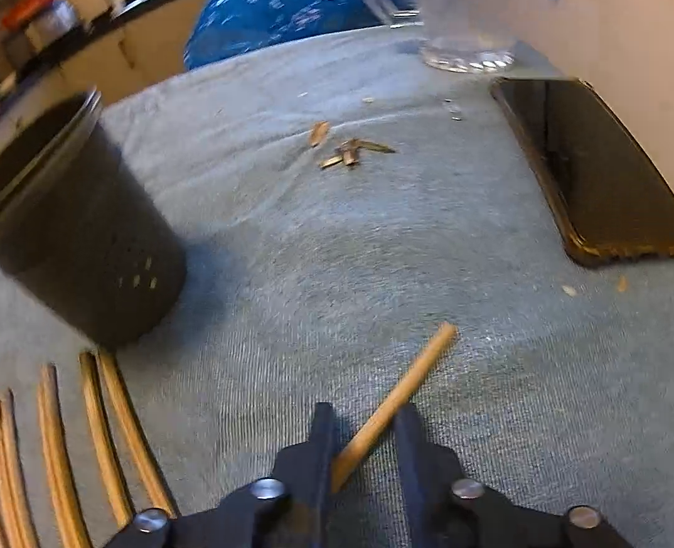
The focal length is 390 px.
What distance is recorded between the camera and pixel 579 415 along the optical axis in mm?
107

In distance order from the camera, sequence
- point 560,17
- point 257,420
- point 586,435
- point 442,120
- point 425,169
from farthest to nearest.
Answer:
point 560,17 → point 442,120 → point 425,169 → point 257,420 → point 586,435

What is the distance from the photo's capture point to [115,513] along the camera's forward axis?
0.112 m

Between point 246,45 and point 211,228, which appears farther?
point 246,45

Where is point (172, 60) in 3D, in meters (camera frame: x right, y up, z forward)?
(-0.612, 0.803, 1.181)

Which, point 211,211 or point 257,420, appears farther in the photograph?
point 211,211

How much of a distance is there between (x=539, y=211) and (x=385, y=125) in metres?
0.108

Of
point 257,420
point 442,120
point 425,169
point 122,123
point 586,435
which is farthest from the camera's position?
point 122,123

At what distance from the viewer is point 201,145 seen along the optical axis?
0.258 meters

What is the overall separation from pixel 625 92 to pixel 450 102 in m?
0.260

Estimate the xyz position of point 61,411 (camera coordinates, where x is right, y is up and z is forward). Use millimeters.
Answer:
(-142, -64, 150)

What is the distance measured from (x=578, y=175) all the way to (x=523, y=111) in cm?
6.5

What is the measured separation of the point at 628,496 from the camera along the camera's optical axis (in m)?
0.085

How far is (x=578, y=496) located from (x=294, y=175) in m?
0.201

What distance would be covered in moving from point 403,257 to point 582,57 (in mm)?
441

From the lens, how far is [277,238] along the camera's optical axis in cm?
18.3

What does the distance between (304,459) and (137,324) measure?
0.114m

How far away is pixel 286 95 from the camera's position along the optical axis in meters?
0.277

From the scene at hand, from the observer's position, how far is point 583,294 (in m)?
0.134

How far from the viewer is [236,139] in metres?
0.250

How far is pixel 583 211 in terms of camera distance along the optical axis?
150mm

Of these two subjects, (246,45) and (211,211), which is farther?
(246,45)

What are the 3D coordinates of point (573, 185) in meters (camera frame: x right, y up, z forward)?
(0.114, 0.046, 0.160)
